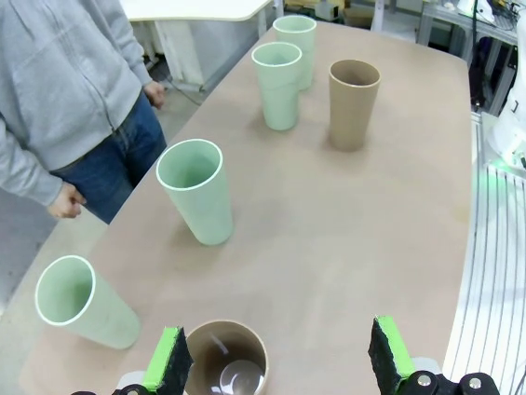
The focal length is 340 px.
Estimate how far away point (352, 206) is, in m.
0.546
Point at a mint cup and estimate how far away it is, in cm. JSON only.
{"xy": [191, 172], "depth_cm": 47.7}
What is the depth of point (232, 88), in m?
0.756
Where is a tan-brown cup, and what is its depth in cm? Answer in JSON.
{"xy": [357, 109], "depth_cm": 51.1}
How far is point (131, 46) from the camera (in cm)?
72.8
